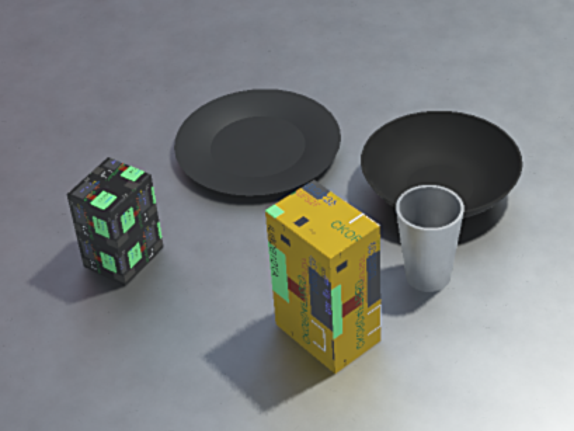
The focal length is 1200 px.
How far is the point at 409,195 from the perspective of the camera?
1.324 meters

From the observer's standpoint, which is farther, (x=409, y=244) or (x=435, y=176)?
(x=435, y=176)

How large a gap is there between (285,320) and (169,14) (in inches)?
26.21

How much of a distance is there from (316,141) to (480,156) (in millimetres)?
207

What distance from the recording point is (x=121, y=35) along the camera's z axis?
1.762m

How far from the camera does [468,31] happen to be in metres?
1.716

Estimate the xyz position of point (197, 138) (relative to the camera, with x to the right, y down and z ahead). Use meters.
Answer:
(-0.117, -0.100, 1.559)

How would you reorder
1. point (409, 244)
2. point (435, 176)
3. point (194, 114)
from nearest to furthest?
point (409, 244) → point (435, 176) → point (194, 114)

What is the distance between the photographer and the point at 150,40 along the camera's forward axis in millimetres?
1749

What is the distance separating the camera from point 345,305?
1.221 m

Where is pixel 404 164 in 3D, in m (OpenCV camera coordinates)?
(0.146, -0.063, 1.502)

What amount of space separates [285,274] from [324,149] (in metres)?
0.315

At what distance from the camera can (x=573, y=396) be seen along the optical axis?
1.241 m

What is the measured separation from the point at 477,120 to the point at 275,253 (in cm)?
38.8

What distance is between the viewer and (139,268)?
4.586 ft

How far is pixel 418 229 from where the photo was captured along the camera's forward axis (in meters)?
1.279

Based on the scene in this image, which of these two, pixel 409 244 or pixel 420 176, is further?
pixel 420 176
